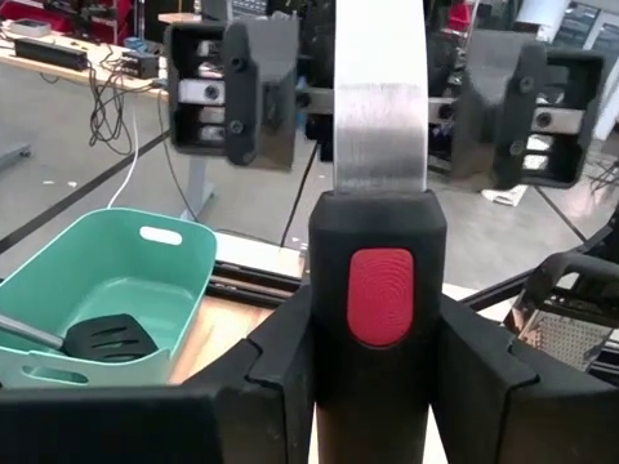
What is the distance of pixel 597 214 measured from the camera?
12.976ft

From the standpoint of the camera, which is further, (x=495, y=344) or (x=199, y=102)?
(x=199, y=102)

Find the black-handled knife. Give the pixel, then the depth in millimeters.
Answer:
(377,154), 77 millimeters

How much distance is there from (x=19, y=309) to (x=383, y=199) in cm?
51.7

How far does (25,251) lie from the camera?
1.973m

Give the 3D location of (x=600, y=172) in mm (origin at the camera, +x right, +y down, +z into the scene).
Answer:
(3438, -709, 4727)

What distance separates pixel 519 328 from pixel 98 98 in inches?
81.85

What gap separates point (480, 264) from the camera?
2.697 m

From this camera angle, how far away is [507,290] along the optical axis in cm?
59.4

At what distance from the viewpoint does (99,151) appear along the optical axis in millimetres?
2970

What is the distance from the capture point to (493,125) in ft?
0.491

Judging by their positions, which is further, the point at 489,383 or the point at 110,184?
the point at 110,184

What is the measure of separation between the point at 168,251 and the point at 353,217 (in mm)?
600

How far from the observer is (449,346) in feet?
0.255

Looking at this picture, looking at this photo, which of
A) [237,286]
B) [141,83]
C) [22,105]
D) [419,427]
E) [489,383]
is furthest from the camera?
[22,105]

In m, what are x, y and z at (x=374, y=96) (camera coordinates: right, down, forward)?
(0.012, -0.025, 0.077)

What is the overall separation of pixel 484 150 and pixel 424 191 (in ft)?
0.302

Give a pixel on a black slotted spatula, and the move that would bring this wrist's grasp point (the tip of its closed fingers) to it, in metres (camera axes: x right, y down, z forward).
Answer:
(108, 338), offset (-0.265, 0.113, 0.421)

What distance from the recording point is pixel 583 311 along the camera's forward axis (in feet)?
1.651
